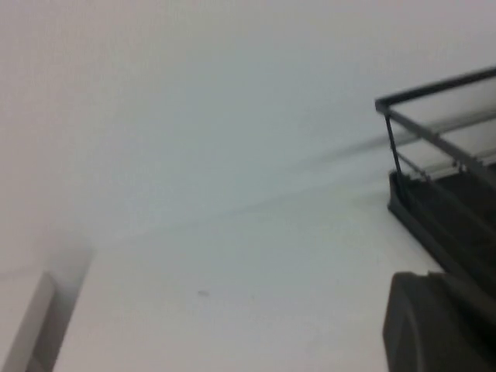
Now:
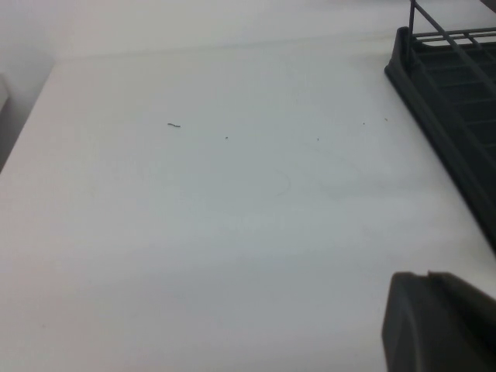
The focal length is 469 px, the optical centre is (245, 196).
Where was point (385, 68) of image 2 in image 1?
[387, 205]
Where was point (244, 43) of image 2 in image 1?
[256, 204]
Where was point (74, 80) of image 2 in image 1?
[112, 267]
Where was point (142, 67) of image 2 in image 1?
[170, 244]
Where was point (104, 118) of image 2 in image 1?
[141, 300]
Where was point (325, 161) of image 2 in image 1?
[349, 309]
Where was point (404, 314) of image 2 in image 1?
on the gripper
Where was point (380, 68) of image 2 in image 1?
[382, 205]
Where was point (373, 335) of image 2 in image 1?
out of view
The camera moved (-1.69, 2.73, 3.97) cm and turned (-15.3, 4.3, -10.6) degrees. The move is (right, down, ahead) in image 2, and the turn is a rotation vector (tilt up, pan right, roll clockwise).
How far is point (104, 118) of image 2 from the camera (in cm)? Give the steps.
In image 1: (141, 300)
Lens distortion: small
Corrected for the turn = (141, 300) rotated by (15.3, -4.3, 10.6) degrees = (100, 150)
Disparity in y = 150 − 118 = 32 px
Pixels from centre = 150 − 196 = -46 px
Depth = (focal length × move down − pixels from centre × move ahead) / disparity = (469 × 2.73 − (-46) × 3.97) / 32 = (1280.37 − (-182.62)) / 32 = 1462.99 / 32 = 45.7 cm
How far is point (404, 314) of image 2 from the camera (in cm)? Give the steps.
In image 1: it moves with the camera, so can't triangulate
Depth ≈ 9.7 cm
